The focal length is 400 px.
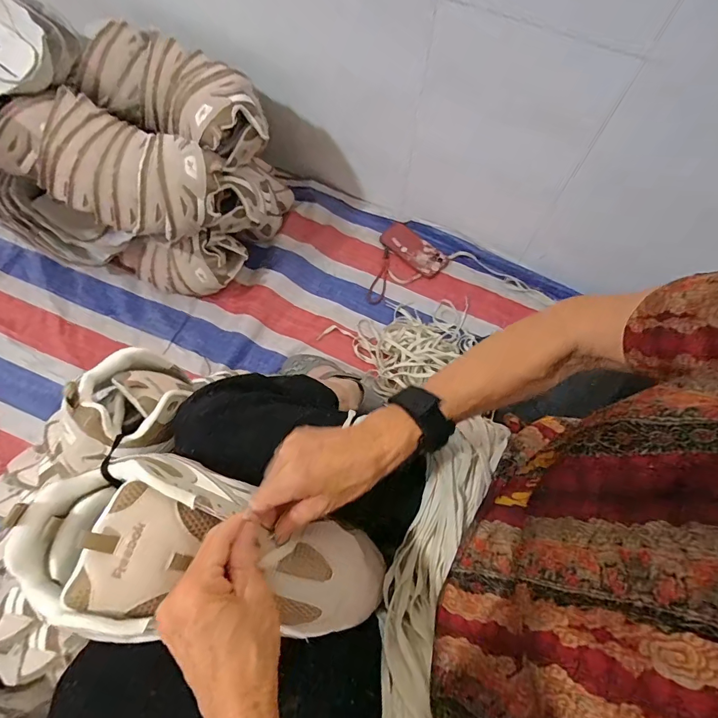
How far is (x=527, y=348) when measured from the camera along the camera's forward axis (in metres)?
0.324

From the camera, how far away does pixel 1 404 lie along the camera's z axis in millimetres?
762

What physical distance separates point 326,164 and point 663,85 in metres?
0.638

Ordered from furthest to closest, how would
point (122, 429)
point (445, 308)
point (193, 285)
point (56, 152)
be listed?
point (445, 308) > point (193, 285) > point (56, 152) > point (122, 429)

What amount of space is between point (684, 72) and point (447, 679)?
27.94 inches

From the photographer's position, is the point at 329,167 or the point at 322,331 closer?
the point at 322,331

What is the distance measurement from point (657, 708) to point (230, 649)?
0.206 meters

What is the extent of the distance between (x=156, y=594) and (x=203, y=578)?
6.2 cm

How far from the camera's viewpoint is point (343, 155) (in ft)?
2.986

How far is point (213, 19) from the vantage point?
31.00 inches

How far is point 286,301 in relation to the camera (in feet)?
2.840

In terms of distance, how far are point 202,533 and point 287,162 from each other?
0.891m

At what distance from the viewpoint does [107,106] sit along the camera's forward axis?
0.714 meters

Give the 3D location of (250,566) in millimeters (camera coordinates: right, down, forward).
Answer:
(-72, 138, 270)

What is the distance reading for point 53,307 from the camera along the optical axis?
83.8cm

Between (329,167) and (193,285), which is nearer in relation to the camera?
(193,285)

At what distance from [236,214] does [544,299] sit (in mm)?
667

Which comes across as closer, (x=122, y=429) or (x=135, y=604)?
(x=135, y=604)

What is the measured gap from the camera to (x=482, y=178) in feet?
2.812

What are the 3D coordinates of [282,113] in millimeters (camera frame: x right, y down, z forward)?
(-161, -515, 849)

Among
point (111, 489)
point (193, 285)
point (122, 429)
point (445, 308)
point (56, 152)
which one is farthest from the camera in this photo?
point (445, 308)

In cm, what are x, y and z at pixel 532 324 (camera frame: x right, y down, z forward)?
(14.3, -2.9, 33.3)

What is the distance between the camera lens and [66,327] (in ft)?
2.751
